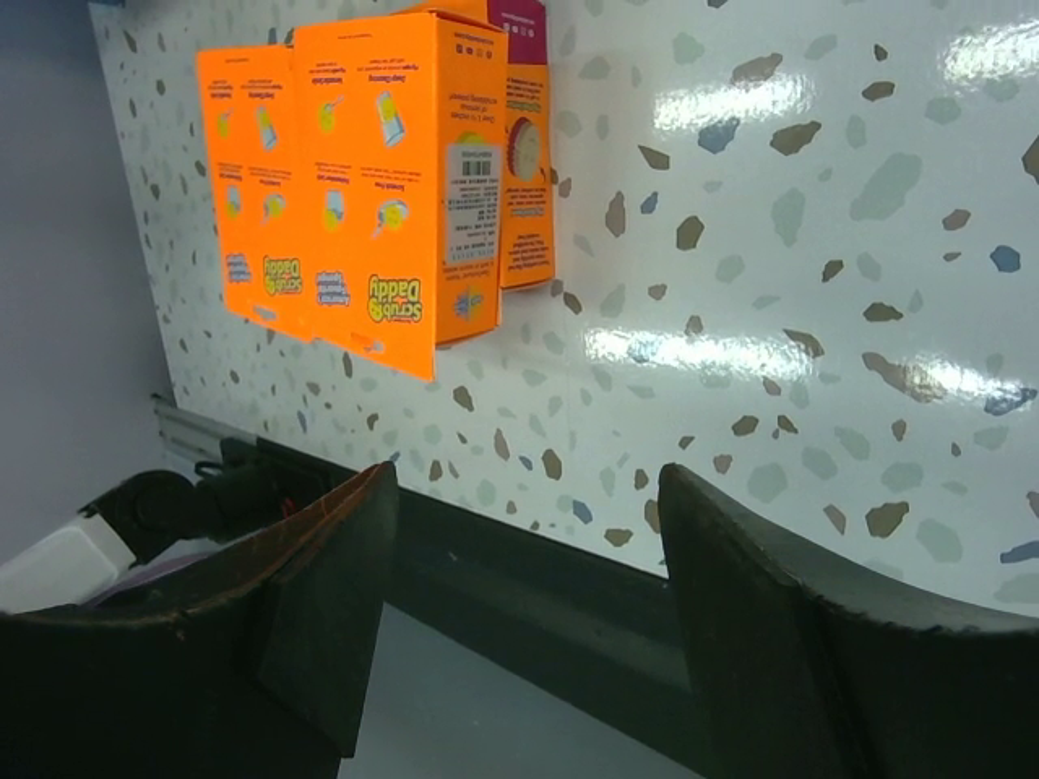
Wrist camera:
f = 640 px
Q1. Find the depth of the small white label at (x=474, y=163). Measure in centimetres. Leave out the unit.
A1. 27.1

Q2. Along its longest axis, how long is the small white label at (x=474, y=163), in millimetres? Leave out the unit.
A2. 48

